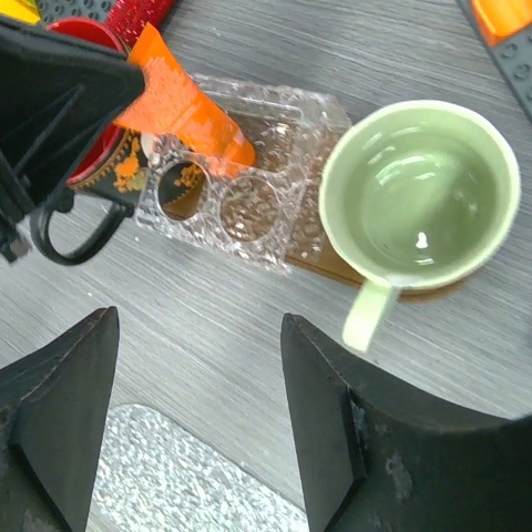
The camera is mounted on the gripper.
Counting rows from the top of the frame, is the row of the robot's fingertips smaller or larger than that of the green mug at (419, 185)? larger
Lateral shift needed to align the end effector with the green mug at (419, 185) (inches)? right 5.4 in
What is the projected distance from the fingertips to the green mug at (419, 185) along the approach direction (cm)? 14.9 cm
